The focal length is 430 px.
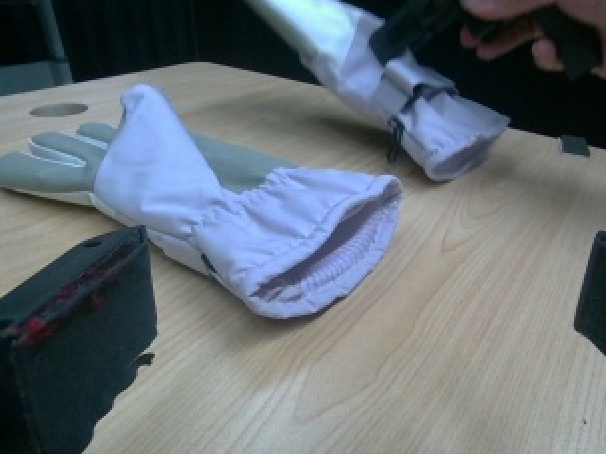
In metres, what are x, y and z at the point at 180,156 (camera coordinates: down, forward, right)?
(-0.037, 0.230, -0.064)

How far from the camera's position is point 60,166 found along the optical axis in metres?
0.26

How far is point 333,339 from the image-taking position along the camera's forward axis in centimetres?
17.8

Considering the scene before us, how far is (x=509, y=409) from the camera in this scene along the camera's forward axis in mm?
149

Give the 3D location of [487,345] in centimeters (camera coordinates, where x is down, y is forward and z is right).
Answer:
(4.9, 17.5, 7.6)

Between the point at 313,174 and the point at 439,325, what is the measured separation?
0.09m

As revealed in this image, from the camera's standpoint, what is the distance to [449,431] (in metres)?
0.14

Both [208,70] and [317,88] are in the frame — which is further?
[208,70]

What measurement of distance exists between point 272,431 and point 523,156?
30.8 cm

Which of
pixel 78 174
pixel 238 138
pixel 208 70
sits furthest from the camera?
pixel 208 70

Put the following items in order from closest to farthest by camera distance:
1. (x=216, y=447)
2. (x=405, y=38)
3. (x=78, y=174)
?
(x=216, y=447) < (x=78, y=174) < (x=405, y=38)

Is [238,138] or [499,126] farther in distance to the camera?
[238,138]

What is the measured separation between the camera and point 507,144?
370mm

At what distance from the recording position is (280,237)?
0.19m

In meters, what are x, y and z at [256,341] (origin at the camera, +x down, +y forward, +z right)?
(0.047, 0.177, -0.019)

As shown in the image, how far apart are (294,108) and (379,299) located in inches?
11.77

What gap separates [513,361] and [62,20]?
1782 mm

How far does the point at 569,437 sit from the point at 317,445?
0.08m

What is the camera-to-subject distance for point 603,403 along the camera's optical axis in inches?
5.92

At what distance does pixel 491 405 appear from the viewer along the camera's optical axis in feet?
0.49

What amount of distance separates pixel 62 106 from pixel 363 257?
0.38 m

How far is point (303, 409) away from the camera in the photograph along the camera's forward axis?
0.492 ft

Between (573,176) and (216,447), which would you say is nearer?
(216,447)
